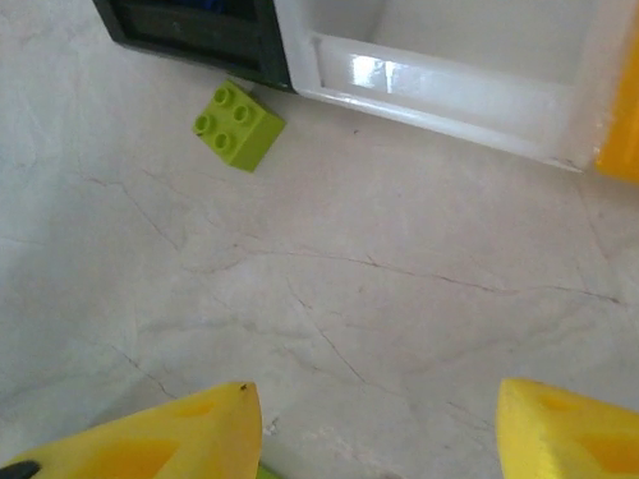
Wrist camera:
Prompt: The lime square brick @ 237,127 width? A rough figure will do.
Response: Approx. 4 centimetres

